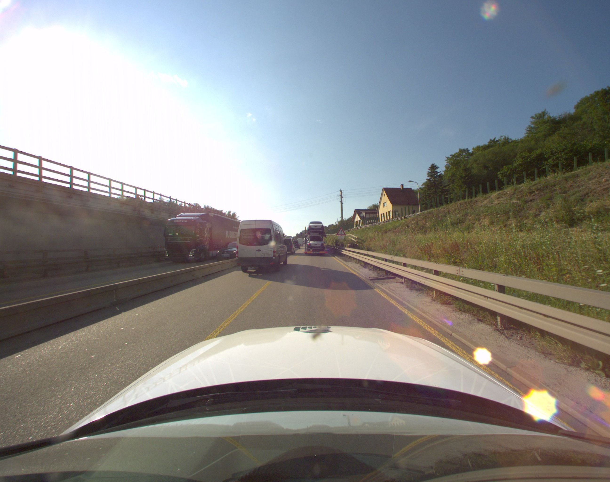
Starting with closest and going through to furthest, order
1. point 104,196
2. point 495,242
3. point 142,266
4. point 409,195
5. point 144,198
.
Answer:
1. point 495,242
2. point 142,266
3. point 104,196
4. point 144,198
5. point 409,195

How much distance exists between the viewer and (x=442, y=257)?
10.4 metres

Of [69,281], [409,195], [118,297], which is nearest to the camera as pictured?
[118,297]

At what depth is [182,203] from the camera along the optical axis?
88.4ft

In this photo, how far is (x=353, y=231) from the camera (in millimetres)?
43185

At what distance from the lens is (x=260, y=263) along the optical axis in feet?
34.0

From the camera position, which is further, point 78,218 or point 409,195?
point 409,195

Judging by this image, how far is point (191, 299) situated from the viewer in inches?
246

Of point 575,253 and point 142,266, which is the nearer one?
point 575,253

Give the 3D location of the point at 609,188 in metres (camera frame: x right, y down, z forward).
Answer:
(12.88, -2.15, 9.78)

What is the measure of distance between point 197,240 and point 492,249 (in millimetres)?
17730

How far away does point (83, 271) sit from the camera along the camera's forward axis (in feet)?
42.6

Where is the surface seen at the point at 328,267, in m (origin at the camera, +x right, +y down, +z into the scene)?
(1.14, 1.61, 13.26)

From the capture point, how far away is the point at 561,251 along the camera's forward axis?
6041 millimetres

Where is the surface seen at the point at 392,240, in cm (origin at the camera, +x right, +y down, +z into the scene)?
(669, 9, 1844)

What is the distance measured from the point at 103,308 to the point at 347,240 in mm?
28230

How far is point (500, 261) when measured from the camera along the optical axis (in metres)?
7.35

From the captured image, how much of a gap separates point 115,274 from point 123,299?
7.34 meters

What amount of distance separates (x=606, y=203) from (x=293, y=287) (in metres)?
12.9

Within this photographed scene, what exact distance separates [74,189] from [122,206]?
3.64m

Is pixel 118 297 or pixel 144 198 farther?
pixel 144 198

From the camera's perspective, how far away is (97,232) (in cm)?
1737

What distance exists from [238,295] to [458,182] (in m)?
52.1
